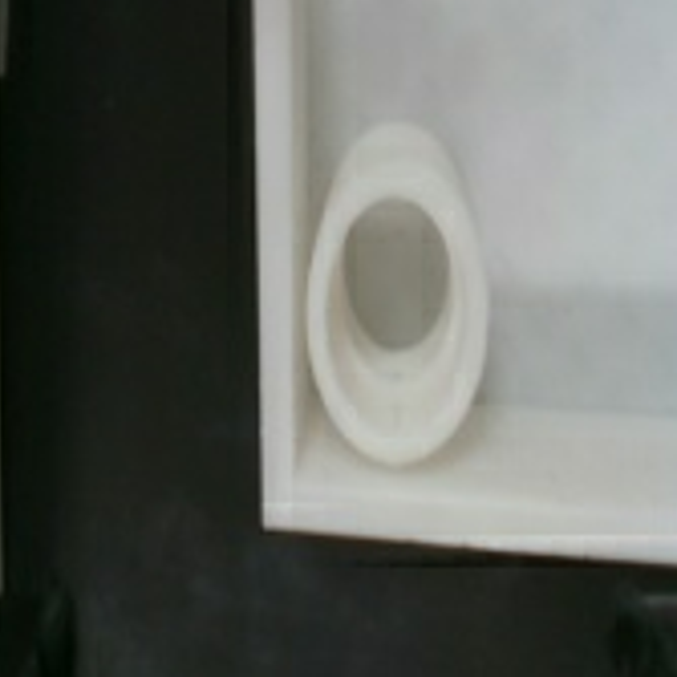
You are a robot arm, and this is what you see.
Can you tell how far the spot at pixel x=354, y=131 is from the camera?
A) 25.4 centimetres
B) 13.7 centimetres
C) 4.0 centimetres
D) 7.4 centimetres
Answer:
B
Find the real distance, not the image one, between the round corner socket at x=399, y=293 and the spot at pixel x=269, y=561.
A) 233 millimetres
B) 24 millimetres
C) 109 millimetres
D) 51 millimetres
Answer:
D
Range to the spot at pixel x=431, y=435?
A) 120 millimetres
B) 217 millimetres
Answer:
A
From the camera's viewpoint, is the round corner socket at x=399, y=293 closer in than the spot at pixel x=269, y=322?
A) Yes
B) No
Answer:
B
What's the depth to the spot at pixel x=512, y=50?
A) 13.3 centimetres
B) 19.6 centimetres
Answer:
A
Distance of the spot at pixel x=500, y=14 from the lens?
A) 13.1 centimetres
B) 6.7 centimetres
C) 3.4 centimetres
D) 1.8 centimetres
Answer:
A
